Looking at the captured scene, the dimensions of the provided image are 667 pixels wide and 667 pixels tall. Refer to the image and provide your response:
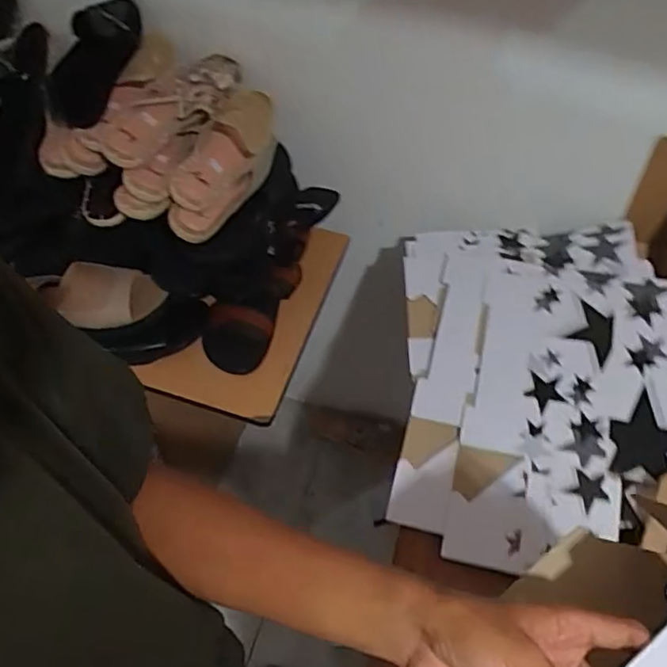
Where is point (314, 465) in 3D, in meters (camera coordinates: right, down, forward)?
(-0.054, 0.369, 1.735)

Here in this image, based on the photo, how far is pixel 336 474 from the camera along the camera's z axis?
1.715 metres

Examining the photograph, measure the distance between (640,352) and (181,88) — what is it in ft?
2.454

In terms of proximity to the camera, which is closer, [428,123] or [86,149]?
[86,149]

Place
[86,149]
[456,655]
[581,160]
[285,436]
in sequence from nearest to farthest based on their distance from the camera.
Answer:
[456,655]
[86,149]
[581,160]
[285,436]

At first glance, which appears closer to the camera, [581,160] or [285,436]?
[581,160]

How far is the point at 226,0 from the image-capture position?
904 mm

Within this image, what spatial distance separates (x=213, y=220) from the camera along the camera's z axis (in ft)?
2.809

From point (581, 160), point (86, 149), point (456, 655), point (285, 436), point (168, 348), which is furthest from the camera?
point (285, 436)

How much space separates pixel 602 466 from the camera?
792 mm

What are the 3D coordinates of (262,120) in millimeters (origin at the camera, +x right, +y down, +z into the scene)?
(-103, -312, 906)

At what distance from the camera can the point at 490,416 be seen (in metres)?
0.842

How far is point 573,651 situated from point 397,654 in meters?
0.105

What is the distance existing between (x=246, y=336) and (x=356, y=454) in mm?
854

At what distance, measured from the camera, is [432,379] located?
89.3 centimetres

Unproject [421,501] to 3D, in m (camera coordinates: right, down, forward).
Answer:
(0.114, 0.218, 0.804)

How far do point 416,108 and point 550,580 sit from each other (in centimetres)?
83.0

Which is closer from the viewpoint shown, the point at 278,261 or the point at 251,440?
the point at 278,261

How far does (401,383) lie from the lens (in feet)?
5.056

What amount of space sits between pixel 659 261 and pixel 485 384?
35.9 cm

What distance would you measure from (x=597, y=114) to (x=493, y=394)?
0.483 meters

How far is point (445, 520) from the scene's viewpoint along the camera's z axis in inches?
31.11

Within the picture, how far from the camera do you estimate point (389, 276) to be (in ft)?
4.144
